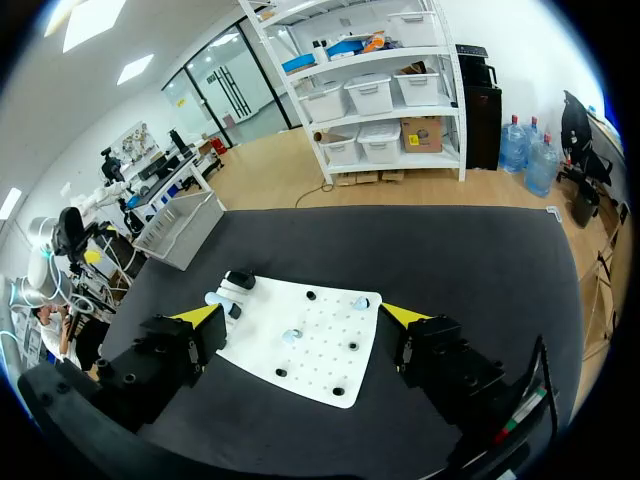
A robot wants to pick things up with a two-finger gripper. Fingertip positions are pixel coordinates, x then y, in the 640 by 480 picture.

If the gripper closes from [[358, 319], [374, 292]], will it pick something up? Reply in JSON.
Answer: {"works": true}

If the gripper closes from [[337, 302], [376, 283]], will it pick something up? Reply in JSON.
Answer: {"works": false, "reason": "misses"}

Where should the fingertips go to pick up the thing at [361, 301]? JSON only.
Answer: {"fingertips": [[356, 295], [370, 312]]}

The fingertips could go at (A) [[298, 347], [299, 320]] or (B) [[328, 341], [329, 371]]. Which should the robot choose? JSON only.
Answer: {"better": "A", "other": "misses"}

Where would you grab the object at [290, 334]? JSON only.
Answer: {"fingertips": [[293, 320], [294, 350]]}

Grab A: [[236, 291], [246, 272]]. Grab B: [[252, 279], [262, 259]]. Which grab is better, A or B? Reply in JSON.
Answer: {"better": "A", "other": "finger_hits_object"}

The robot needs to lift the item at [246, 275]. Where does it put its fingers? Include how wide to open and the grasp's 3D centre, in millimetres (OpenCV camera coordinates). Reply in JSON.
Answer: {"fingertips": [[244, 299], [249, 267]], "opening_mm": 70, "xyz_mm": [-108, 88, 360]}

